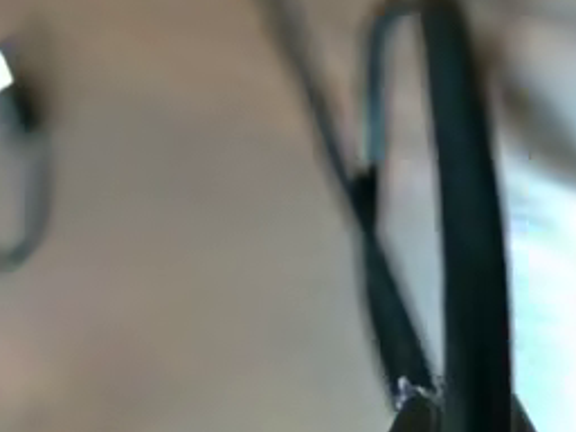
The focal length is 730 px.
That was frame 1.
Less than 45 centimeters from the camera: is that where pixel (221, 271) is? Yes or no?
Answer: Yes
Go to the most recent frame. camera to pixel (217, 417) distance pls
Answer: About 28.0 centimeters
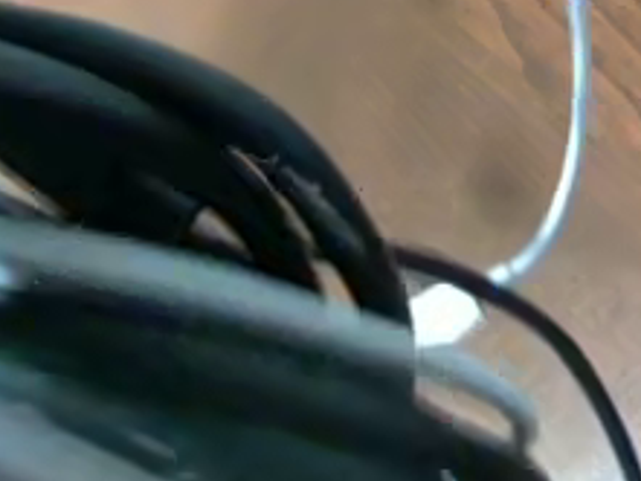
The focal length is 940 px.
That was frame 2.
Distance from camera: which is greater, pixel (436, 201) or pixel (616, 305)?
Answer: Pixel (436, 201)
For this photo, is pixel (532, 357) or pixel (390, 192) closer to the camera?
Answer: Pixel (532, 357)
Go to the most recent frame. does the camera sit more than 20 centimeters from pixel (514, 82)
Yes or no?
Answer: Yes
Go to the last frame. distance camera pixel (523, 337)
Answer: About 30.7 centimeters
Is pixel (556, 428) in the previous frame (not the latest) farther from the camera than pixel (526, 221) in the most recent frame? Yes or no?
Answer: No
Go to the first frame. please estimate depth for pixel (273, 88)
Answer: About 19.5 centimeters
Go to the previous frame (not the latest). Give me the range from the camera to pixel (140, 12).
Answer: About 22.5 centimeters
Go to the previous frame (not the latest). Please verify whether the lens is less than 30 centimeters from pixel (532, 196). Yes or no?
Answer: Yes
